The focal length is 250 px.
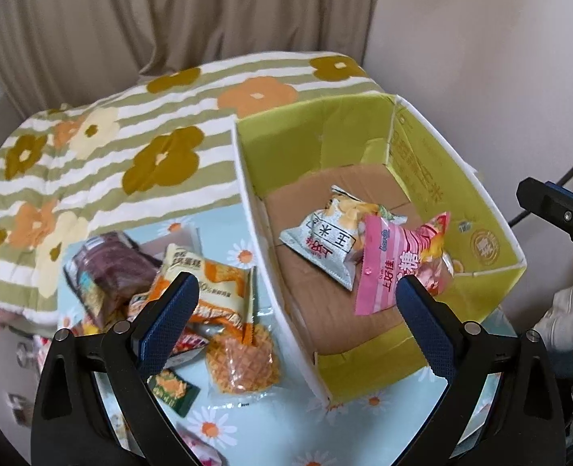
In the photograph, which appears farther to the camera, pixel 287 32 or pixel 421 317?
pixel 287 32

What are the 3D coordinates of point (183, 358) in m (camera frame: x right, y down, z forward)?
(-0.113, 0.140, 0.233)

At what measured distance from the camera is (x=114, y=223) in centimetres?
53.1

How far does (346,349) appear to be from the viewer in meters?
0.258

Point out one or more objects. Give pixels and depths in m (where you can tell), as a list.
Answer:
- striped flowered quilt (109,161): 0.659 m
- daisy-print cloth (265,439)

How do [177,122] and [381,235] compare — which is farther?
[177,122]

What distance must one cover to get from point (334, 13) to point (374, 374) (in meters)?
1.414

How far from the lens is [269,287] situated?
17.9 cm

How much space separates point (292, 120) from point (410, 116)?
0.555ft

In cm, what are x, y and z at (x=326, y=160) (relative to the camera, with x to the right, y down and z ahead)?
(6.1, -11.1, 36.8)

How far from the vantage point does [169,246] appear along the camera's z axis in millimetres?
282

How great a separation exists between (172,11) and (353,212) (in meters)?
1.220

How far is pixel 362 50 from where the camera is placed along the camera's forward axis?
1.019 meters

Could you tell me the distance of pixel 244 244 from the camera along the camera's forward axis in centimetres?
33.6

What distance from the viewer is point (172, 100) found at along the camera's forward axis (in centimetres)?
80.5

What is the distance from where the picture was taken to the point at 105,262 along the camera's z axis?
0.224 meters

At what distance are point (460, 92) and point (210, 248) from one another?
0.895m

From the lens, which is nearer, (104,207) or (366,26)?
(104,207)
